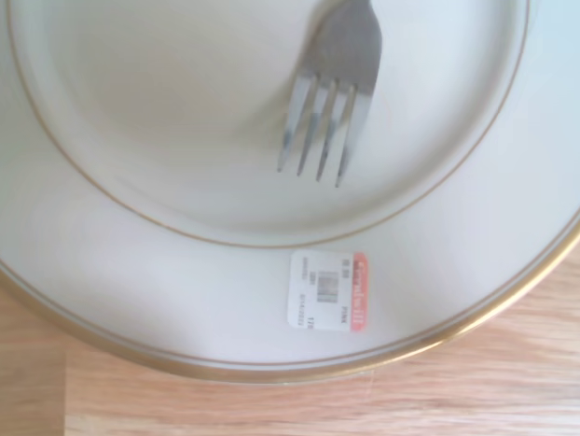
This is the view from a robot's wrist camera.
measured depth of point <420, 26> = 0.220 m
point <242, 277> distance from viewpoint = 0.218 m
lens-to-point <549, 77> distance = 0.218 m
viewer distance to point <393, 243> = 0.220 m
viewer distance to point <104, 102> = 0.218 m
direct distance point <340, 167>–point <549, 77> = 0.088 m
